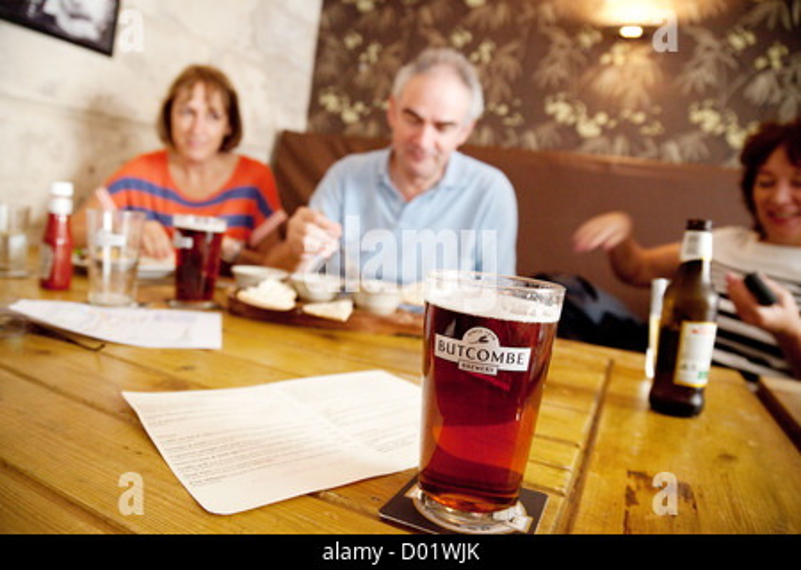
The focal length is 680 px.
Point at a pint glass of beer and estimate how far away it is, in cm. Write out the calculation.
Pixel: (481, 392)
Opposite edges: (463, 531), (497, 276)
Apparent size = √((497 - 463)² + (531 - 276)²) = 257 px
Actual size ≈ 16.7 cm
Distance = focal length · actual size / apparent size = 680 · 16.7 / 257 = 44.2 cm
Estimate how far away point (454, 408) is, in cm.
44.2
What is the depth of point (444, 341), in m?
0.443
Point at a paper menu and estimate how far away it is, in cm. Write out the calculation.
Pixel: (283, 435)
Opposite edges: (159, 446), (419, 424)
Apparent size = √((419 - 159)² + (446 - 424)²) = 261 px
Actual size ≈ 20.4 cm
Distance = focal length · actual size / apparent size = 680 · 20.4 / 261 = 53.1 cm
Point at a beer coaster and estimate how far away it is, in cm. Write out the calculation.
Pixel: (428, 524)
Opposite edges: (380, 512), (542, 515)
Apparent size = √((542 - 380)² + (515 - 512)²) = 162 px
Actual size ≈ 10.6 cm
Distance = focal length · actual size / apparent size = 680 · 10.6 / 162 = 44.5 cm
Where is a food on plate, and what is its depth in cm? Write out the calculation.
Pixel: (269, 296)
Opposite edges: (237, 294), (296, 296)
Apparent size = √((296 - 237)² + (296 - 294)²) = 59 px
Actual size ≈ 8.2 cm
Distance = focal length · actual size / apparent size = 680 · 8.2 / 59 = 94.5 cm
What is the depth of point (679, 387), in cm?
71.1
